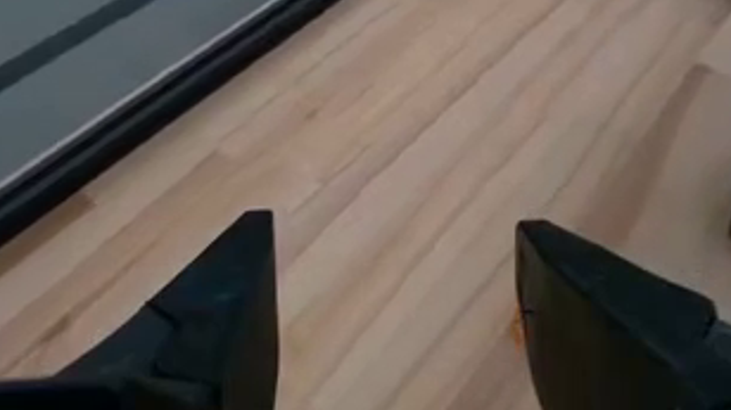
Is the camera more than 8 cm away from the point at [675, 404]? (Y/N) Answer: N
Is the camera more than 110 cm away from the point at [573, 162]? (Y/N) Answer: N
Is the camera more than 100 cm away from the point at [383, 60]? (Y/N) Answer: N
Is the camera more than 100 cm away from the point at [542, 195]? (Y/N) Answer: N
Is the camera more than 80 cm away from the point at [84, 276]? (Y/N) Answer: N
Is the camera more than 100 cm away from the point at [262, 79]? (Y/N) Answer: N
